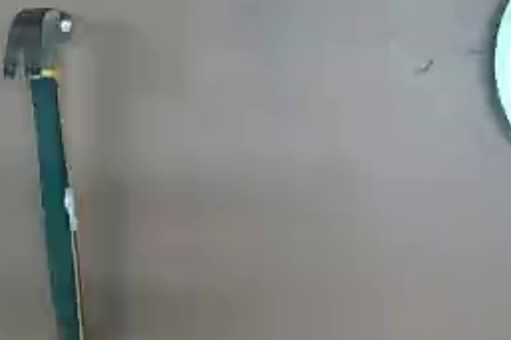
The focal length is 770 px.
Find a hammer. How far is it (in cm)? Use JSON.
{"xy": [64, 227], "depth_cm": 55.2}
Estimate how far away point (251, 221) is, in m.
0.59
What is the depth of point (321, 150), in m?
0.58
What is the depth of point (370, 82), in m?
0.57
